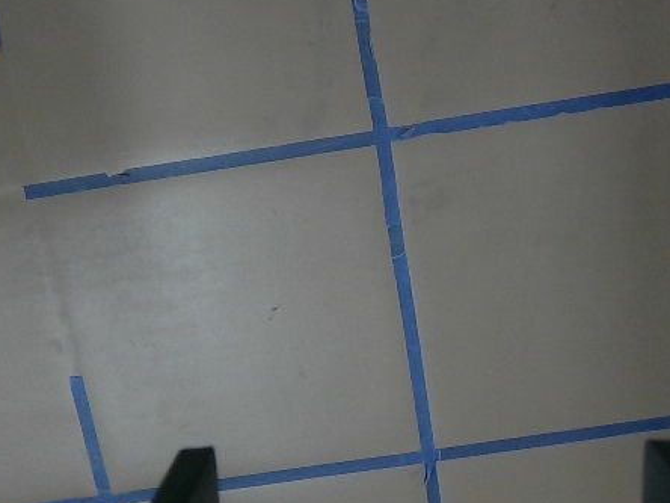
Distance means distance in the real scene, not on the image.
Operator: How far is the spot at pixel (378, 464) to the spot at pixel (178, 95)? Tell me briefly.
Robot: 30.2 cm or so.
Operator: Please tell me the depth of the spot at pixel (89, 413) as seen from the camera. Answer in a sentence.
Robot: I'd say 53.6 cm.
Operator: Let me know the depth of the spot at pixel (178, 95). Answer in a sentence.
Robot: I'd estimate 47.2 cm.
Operator: distance from camera to the spot at pixel (604, 289)? Tell me briefly.
Robot: Approximately 48.7 cm.
